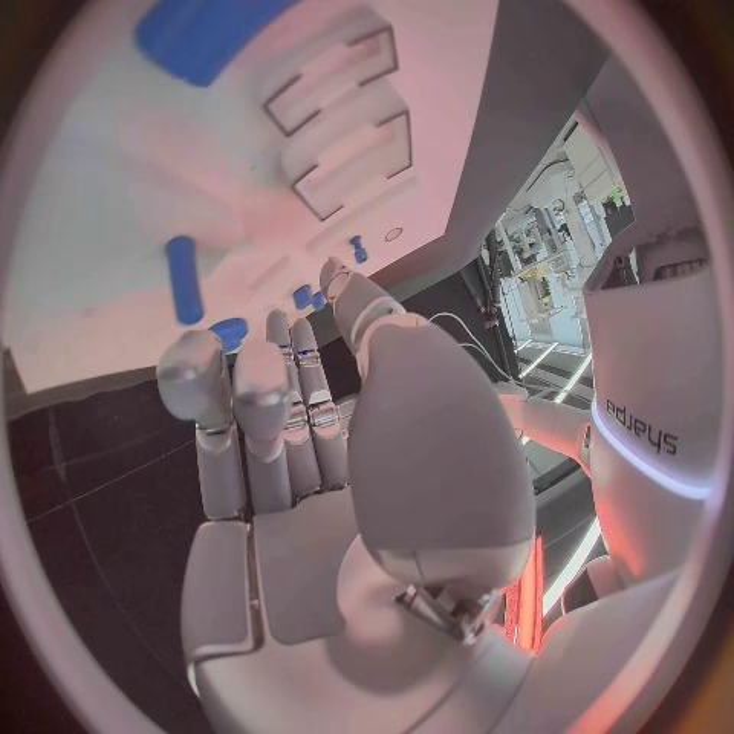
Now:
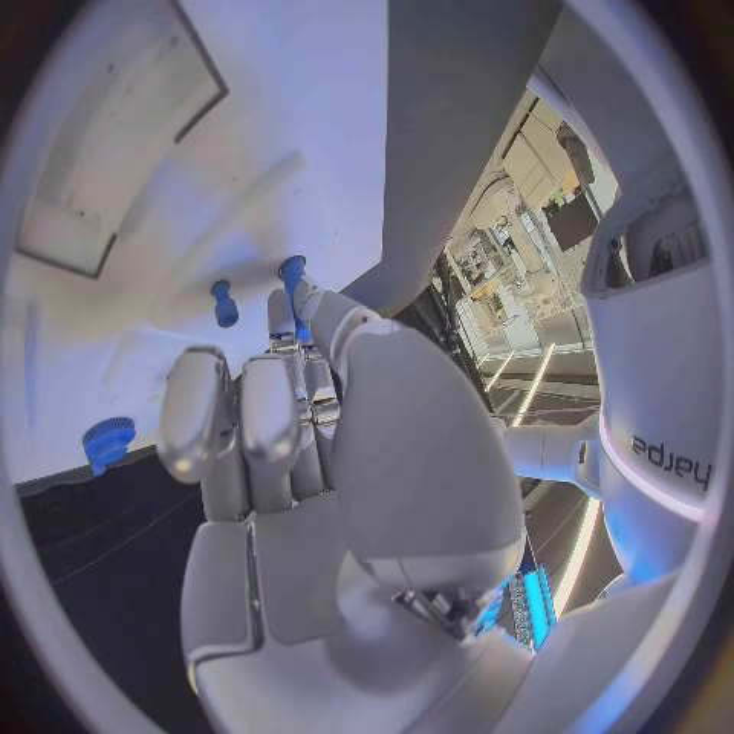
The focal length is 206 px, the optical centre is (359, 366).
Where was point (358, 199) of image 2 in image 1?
[436, 199]
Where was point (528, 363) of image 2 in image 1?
[568, 360]
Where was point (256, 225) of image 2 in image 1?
[382, 211]
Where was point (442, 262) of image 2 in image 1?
[492, 237]
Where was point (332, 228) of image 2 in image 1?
[417, 214]
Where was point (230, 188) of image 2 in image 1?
[378, 193]
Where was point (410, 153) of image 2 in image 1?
[472, 175]
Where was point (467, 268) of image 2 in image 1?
[518, 245]
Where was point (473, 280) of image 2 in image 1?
[524, 259]
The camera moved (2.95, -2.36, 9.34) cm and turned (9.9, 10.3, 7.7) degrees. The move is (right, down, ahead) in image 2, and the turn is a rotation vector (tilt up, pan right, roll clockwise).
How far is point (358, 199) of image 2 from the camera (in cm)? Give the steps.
Same point in image 1: (436, 199)
Lens distortion: too large to triangulate
Depth by eye ≈ 12.6 cm
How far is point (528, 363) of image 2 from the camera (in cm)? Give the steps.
Same point in image 1: (568, 360)
Lens distortion: too large to triangulate
Depth by eye ≈ 346.1 cm
